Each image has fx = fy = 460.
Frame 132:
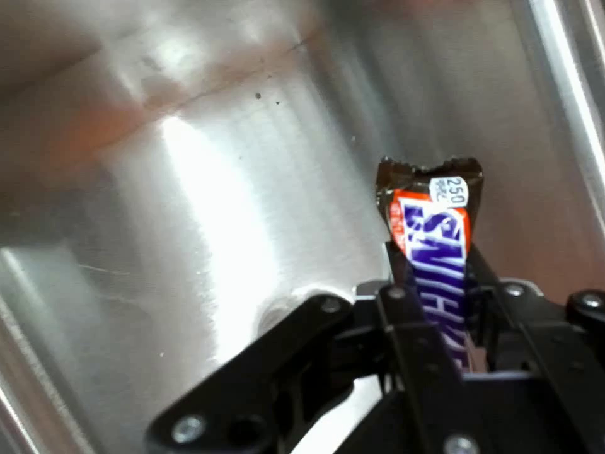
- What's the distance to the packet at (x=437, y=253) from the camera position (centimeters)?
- 14.6 cm
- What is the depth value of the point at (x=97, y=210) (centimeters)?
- 27.5 cm
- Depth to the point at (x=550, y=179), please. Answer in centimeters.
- 21.8 cm
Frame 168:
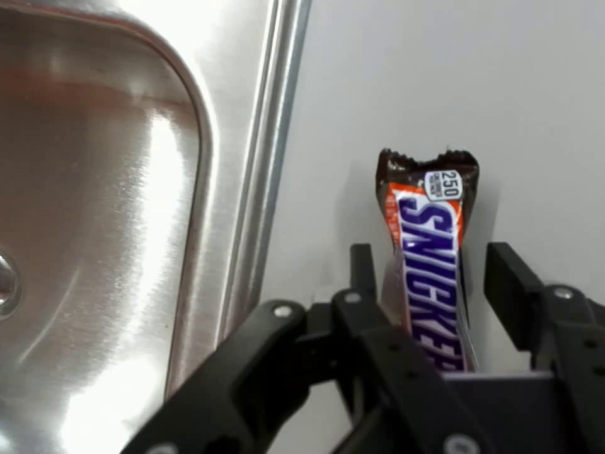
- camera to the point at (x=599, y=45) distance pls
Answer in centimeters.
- 17.1 cm
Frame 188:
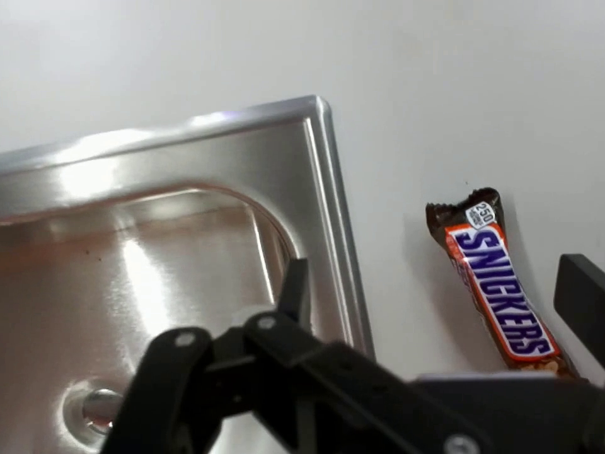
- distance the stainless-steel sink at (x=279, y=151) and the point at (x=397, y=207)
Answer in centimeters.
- 8.0 cm
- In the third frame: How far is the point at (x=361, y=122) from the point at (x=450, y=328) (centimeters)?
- 13.6 cm
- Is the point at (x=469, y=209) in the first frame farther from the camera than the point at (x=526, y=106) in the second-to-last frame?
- no
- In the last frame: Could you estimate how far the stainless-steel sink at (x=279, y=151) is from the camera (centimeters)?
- 23.3 cm
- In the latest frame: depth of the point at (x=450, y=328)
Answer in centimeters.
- 27.6 cm
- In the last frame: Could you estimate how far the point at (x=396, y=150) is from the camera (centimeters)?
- 25.5 cm
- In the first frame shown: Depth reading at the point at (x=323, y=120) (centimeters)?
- 23.6 cm
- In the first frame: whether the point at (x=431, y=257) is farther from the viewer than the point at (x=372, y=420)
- yes
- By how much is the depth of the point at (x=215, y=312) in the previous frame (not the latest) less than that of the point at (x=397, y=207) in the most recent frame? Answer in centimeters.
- 6.2 cm
